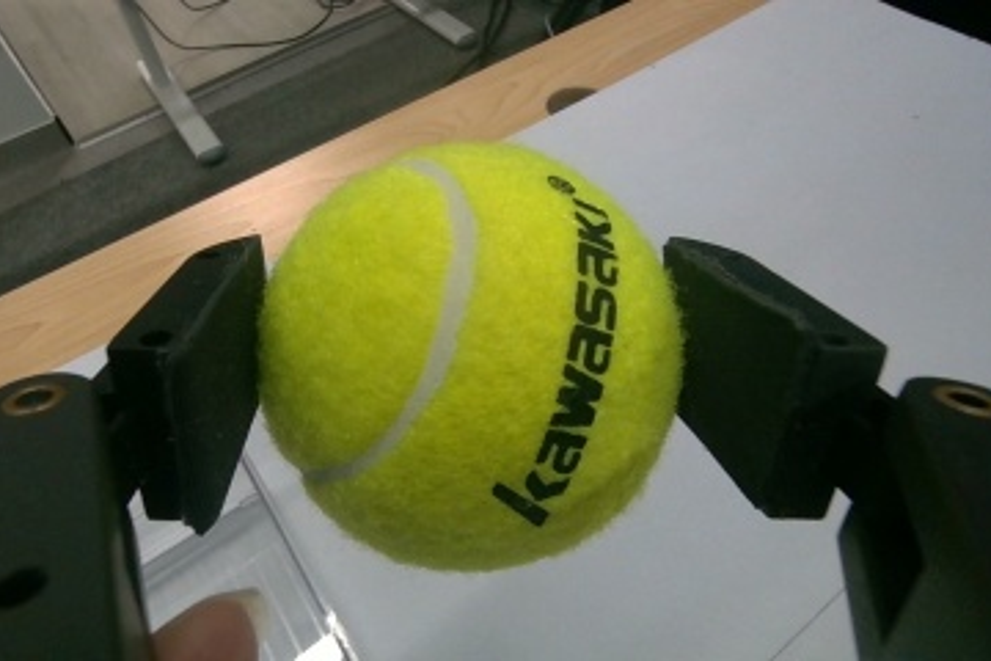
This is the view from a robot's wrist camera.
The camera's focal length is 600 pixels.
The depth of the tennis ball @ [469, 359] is 8.1 centimeters.
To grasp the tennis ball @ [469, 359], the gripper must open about 6.8 centimeters.
